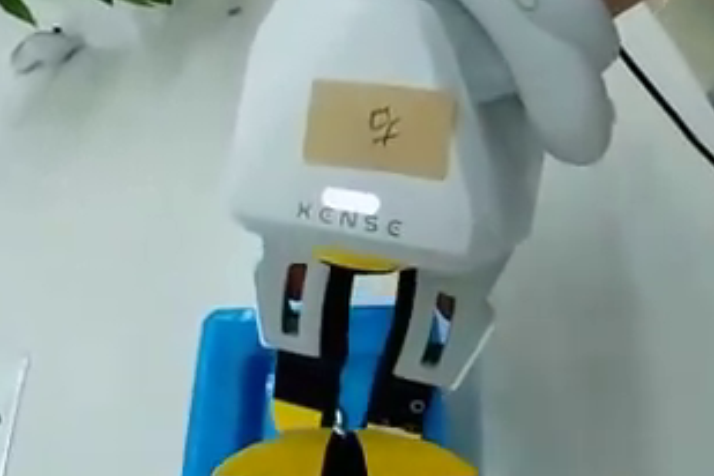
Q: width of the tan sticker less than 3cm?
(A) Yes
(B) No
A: (A) Yes
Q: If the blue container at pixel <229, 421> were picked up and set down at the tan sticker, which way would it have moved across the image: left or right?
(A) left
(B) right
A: (B) right
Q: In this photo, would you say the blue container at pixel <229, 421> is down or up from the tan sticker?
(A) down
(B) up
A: (A) down
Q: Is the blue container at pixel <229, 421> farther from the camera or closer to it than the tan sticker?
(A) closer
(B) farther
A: (B) farther
